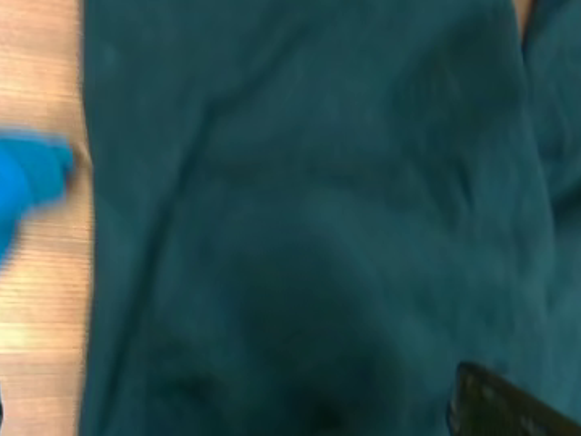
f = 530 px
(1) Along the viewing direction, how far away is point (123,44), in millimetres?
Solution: Looks like 253 mm.
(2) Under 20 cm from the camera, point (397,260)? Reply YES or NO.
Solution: NO
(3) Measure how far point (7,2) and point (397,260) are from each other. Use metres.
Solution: About 0.250 m, straight-line.
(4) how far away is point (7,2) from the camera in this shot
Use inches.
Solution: Somewhere near 9.0 in.
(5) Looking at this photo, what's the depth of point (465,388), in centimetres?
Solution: It's roughly 9.5 cm from the lens.
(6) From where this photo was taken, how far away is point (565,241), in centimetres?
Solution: Depth: 39.5 cm.
